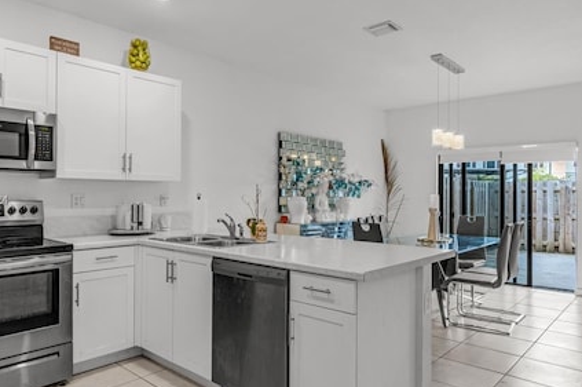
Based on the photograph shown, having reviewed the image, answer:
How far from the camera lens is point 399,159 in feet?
23.4

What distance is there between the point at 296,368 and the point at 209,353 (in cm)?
72

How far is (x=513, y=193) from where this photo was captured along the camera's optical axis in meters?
6.35

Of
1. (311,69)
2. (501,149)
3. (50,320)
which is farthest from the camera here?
(501,149)

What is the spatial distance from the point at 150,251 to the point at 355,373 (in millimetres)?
1817

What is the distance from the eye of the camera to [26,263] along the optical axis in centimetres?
259

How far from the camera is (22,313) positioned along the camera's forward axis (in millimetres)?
2593

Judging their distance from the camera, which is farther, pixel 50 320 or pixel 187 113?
pixel 187 113

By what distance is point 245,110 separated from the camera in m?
4.82

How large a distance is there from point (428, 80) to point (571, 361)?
3.40 m

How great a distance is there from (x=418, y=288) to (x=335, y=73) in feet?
10.9

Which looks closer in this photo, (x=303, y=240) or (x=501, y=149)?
(x=303, y=240)

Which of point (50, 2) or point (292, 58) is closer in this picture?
point (50, 2)

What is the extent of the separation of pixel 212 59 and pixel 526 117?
168 inches

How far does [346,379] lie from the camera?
196 centimetres

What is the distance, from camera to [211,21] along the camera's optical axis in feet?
11.6

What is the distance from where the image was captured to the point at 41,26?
3217 millimetres

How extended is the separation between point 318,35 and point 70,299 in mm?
2924

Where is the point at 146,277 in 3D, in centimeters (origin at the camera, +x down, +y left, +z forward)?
(62, 106, 314)

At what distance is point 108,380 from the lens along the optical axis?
9.38 feet

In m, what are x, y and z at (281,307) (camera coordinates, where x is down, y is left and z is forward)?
(0.59, 0.05, 2.22)

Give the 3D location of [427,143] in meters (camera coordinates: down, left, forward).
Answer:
(-0.77, -2.11, 6.86)

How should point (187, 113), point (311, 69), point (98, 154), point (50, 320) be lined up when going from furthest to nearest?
point (311, 69) → point (187, 113) → point (98, 154) → point (50, 320)
